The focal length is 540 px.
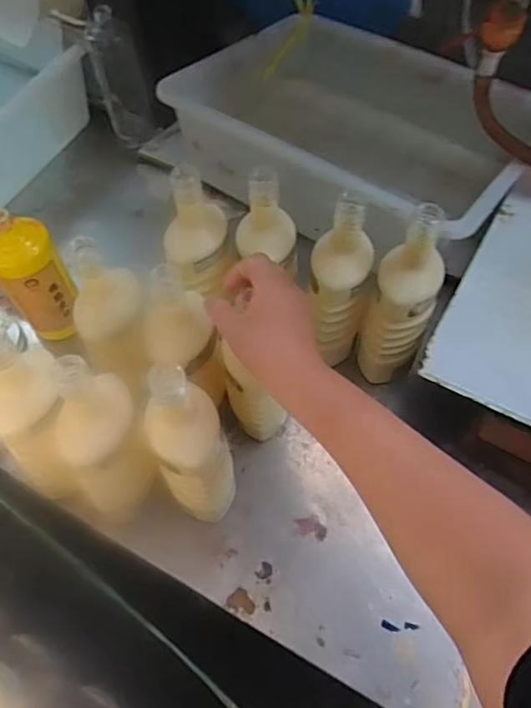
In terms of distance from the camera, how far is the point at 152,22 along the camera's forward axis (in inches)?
31.68

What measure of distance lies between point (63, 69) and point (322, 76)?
43.0cm

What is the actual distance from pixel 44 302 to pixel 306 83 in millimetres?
575

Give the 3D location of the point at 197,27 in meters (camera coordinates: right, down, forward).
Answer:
(-0.108, -0.519, 0.862)

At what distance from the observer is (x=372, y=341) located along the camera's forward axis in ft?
2.129

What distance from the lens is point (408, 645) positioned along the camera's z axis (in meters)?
0.560

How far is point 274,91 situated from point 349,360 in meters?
0.510

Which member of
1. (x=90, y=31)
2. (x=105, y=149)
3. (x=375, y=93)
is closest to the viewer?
(x=90, y=31)

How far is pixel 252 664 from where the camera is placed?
3.546ft

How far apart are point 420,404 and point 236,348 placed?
0.330m

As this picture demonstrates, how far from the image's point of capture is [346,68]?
91.6cm

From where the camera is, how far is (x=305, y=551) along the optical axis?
24.08 inches

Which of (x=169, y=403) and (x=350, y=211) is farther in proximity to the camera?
(x=350, y=211)

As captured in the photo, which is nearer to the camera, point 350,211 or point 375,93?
point 350,211

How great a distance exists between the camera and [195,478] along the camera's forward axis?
512mm

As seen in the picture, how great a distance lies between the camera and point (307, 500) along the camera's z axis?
2.101 feet

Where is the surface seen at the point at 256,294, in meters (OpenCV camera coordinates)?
(-0.007, -0.050, 0.452)

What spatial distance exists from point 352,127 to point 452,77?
0.172 metres

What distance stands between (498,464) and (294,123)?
64.6cm

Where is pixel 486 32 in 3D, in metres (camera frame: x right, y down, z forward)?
(0.234, -0.341, 0.574)

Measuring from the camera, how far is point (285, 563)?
0.604m

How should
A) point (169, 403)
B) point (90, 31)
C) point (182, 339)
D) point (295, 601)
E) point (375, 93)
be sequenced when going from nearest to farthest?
point (169, 403) < point (182, 339) < point (295, 601) < point (90, 31) < point (375, 93)

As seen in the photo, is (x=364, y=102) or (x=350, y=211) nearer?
(x=350, y=211)
